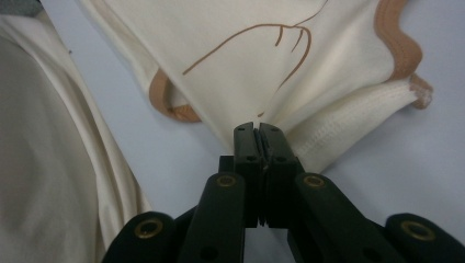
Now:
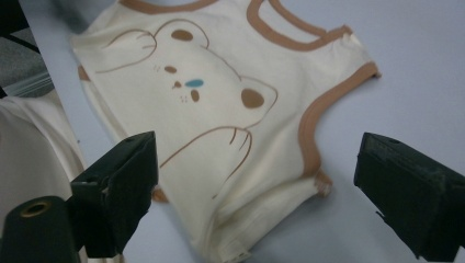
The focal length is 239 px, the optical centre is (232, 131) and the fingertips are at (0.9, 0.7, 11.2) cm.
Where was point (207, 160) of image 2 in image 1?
[247, 66]
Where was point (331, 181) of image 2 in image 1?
[431, 86]
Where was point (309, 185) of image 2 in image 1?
[403, 90]
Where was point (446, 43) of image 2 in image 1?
out of view
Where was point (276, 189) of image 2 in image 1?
[350, 98]
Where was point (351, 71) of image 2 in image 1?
out of view
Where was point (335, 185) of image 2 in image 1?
[436, 92]
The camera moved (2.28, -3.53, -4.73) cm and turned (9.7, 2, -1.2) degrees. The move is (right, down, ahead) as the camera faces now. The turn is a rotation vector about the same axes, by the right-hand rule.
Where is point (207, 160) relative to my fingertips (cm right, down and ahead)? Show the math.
Same point in image 1: (247, 66)
Lens distortion: small
Corrected for the turn = (247, 66) rotated by (-9.7, -2, 1.2) degrees = (239, 108)
Shift in y = 108 - 160 = -52 px
Pixels from centre = 108 - 131 = -23 px
Depth = (focal length × move down - pixels from centre × move ahead) / shift = (239 × (-3.53) - (-23) × (-4.73)) / (-52) = (-843.67 - 108.79) / (-52) = -952.46 / (-52) = 18.3 cm
Right of the camera = (x - centre x) × depth / focal length = (207 - 232) × 18.3 / 239 = -1.9 cm
Down from the camera = (y - centre y) × depth / focal length = (160 - 131) × 18.3 / 239 = 2.2 cm
From the fingertips = (right, down, depth) - fingertips = (-1.9, 2.2, 18.3) - (0.9, 0.7, 11.2) = (-2.8, 1.5, 7.1) cm
Is that point where the fingertips would close? no
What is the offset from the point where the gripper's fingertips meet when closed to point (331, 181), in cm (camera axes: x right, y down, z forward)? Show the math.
Same point in image 1: (431, 86)
Lens distortion: small
Corrected for the turn = (431, 86) rotated by (-9.7, -2, 1.2) degrees = (415, 132)
Shift in x = 415 - 331 = 84 px
Pixels from centre = 415 - 232 = 183 px
Depth = (focal length × move right - pixels from centre × move ahead) / shift = (239 × 2.28 - 183 × (-4.73)) / 84 = (544.92 - (-865.59)) / 84 = 1410.51 / 84 = 16.8 cm
Right of the camera = (x - centre x) × depth / focal length = (331 - 232) × 16.8 / 239 = 7.0 cm
Down from the camera = (y - centre y) × depth / focal length = (181 - 131) × 16.8 / 239 = 3.5 cm
From the fingertips = (right, down, depth) - fingertips = (7.0, 3.5, 16.8) - (0.9, 0.7, 11.2) = (6.1, 2.8, 5.6) cm
Is that point where the fingertips would close? no
